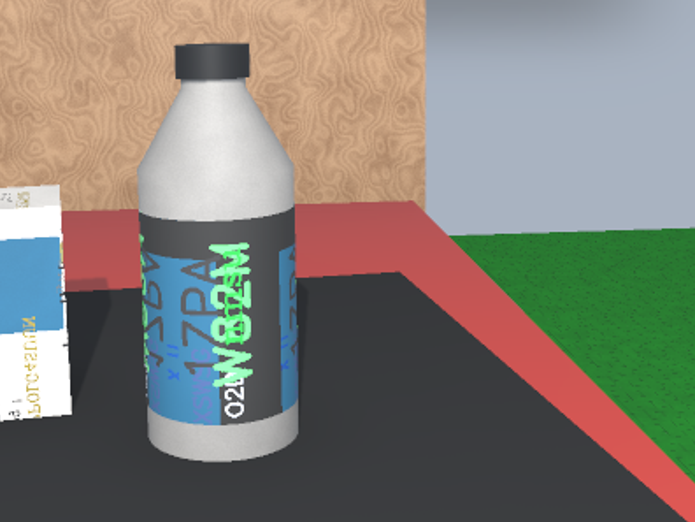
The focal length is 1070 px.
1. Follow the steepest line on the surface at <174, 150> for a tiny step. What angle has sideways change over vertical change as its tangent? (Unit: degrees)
31
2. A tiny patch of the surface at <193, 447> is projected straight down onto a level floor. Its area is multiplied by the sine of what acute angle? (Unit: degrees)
0
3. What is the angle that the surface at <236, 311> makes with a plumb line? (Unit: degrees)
0
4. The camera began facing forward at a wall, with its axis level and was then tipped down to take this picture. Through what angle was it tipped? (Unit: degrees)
14
